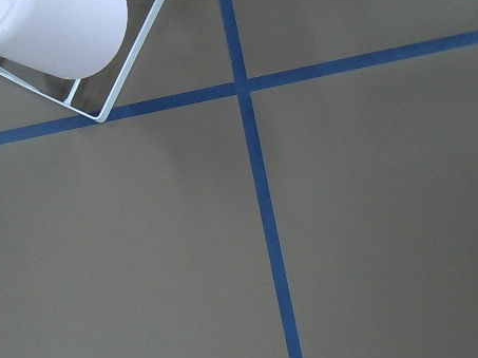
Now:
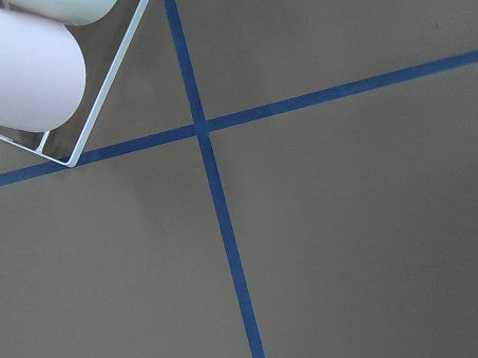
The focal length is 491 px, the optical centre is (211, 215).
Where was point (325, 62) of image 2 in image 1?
[381, 21]
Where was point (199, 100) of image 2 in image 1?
[242, 57]
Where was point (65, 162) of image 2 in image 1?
[95, 116]
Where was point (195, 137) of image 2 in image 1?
[235, 97]
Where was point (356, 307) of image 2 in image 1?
[397, 287]
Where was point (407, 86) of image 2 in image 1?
[469, 51]
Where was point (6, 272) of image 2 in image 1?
[28, 231]
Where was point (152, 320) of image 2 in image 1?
[180, 289]
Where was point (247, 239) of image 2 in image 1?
[285, 208]
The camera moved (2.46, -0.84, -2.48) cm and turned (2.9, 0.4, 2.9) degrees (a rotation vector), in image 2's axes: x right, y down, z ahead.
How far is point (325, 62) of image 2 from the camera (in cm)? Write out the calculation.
Same point in image 1: (381, 21)
Lens distortion: small
Without the rotation = (381, 21) rotated by (-2.9, -0.4, -2.9) degrees = (365, 42)
Disparity in x = 365 − 325 = 40 px
Pixels from centre = 365 − 211 = 154 px
Depth = (focal length × move right − pixels from centre × move ahead) / disparity = (491 × 2.46 − 154 × (-2.48)) / 40 = (1207.86 − (-381.92)) / 40 = 1589.78 / 40 = 39.7 cm
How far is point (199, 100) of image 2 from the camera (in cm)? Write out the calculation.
Same point in image 1: (242, 57)
Lens distortion: small
Without the rotation = (242, 57) rotated by (-2.9, -0.4, -2.9) degrees = (231, 83)
Disparity in x = 231 − 199 = 32 px
Pixels from centre = 231 − 211 = 20 px
Depth = (focal length × move right − pixels from centre × move ahead) / disparity = (491 × 2.46 − 20 × (-2.48)) / 32 = (1207.86 − (-49.6)) / 32 = 1257.46 / 32 = 39.3 cm
